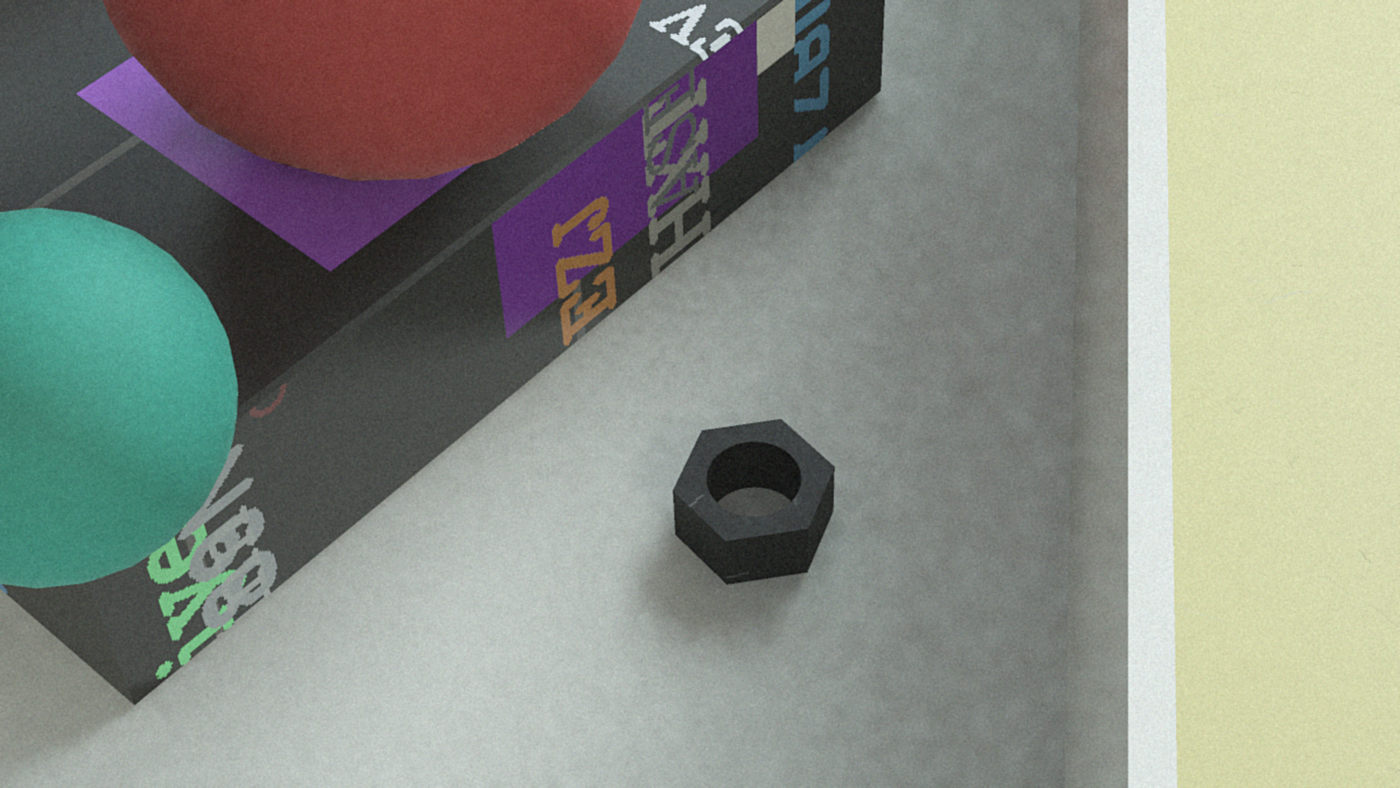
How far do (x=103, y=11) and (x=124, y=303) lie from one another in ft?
0.34

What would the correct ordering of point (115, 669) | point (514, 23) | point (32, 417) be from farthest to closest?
point (115, 669), point (514, 23), point (32, 417)

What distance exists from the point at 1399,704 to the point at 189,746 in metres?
0.16

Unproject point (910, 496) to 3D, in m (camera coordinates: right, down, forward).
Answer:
(0.029, 0.014, 0.328)

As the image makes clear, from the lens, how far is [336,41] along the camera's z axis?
270 mm

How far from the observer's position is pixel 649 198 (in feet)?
1.12

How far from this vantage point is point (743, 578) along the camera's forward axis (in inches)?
12.52

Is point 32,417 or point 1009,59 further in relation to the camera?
point 1009,59

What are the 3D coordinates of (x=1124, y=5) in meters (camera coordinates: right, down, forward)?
(0.052, -0.048, 0.291)

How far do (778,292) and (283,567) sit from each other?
86mm

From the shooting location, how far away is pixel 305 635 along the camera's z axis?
31.5 centimetres

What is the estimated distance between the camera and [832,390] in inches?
13.41

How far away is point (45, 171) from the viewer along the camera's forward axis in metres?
0.32

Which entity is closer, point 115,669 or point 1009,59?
point 115,669

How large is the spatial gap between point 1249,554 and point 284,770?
13.3 cm

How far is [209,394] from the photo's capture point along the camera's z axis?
260 mm

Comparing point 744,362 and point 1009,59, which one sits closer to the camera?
point 744,362

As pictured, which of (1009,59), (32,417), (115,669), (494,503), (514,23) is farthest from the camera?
(1009,59)

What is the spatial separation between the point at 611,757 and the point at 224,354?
0.07 metres

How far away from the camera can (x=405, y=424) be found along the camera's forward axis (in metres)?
0.32

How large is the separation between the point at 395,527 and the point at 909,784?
0.08 m

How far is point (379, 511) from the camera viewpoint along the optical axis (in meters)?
0.33

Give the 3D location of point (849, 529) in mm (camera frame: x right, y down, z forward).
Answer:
(21, 19, 324)
